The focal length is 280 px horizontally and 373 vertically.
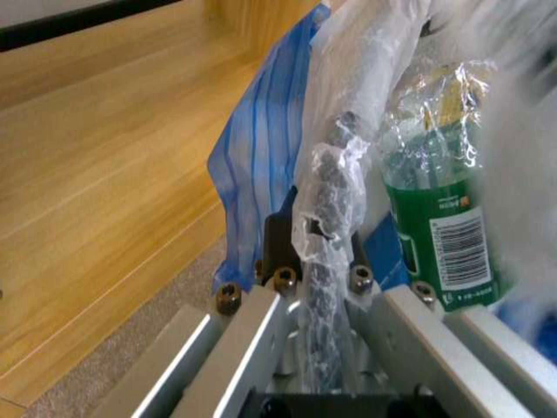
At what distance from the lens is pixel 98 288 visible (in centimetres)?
34.2

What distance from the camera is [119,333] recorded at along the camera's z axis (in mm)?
389

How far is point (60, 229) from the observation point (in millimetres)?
362

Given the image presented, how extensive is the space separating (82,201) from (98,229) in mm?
44

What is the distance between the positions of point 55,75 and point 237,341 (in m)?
0.567

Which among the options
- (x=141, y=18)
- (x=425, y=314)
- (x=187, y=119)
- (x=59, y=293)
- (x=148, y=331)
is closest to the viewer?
(x=425, y=314)

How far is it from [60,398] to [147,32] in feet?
1.647

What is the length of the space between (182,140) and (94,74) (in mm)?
186

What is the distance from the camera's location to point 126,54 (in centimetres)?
53.5

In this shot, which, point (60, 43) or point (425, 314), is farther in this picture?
point (60, 43)

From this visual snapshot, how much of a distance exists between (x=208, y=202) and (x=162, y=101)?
0.180 metres

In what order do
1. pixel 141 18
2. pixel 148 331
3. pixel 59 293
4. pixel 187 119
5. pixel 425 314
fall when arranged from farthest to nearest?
pixel 141 18 → pixel 187 119 → pixel 148 331 → pixel 59 293 → pixel 425 314

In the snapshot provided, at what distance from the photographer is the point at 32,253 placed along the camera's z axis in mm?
341

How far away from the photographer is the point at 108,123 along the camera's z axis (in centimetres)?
45.5

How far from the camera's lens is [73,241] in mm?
359

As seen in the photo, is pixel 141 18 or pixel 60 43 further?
pixel 141 18

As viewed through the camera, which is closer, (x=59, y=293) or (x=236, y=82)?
(x=59, y=293)

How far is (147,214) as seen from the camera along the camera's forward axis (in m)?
0.401

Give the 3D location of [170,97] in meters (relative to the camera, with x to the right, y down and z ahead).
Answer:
(-0.193, -0.152, 0.514)

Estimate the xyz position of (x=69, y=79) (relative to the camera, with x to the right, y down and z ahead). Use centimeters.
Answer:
(-35.0, -16.3, 47.4)

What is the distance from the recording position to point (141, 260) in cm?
36.9

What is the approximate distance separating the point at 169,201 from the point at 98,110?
0.178 meters

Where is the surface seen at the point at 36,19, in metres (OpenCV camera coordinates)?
(-0.457, -0.271, 0.537)
